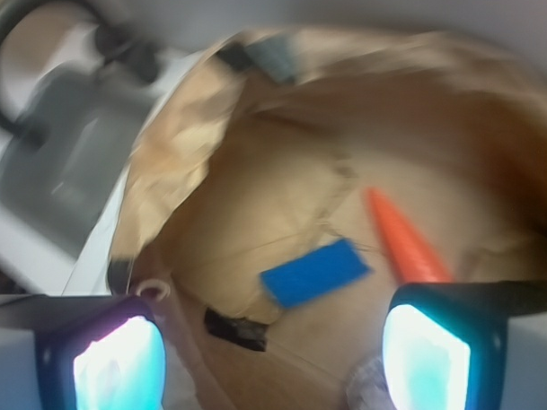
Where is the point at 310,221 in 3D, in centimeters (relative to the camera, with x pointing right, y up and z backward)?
(2.7, -1.2, -21.8)

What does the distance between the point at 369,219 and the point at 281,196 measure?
0.215 feet

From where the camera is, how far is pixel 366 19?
0.173 metres

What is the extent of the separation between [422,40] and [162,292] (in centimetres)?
14.8

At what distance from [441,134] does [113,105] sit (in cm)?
28.8

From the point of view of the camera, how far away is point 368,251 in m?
0.211

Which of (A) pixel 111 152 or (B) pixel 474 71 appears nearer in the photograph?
(B) pixel 474 71

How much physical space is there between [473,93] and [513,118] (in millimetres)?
26

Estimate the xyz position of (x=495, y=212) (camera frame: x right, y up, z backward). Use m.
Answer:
(0.154, -0.005, -0.202)

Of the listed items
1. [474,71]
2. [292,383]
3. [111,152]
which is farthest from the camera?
[111,152]

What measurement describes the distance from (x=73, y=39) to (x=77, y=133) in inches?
4.63

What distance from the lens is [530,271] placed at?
19.0cm

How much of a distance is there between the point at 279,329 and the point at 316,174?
0.115 meters

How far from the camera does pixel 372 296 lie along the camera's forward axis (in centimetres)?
20.5

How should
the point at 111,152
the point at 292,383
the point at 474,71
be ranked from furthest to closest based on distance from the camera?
the point at 111,152
the point at 292,383
the point at 474,71

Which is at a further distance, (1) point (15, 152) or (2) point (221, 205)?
(1) point (15, 152)

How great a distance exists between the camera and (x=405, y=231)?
198mm

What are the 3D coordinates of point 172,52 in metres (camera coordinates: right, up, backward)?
(-0.096, 0.146, -0.274)

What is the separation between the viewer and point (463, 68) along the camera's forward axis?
0.130 m

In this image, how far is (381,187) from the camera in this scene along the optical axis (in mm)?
217

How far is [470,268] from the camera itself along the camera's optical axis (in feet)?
0.647

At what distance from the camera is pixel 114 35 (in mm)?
236

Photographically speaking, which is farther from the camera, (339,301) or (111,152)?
(111,152)
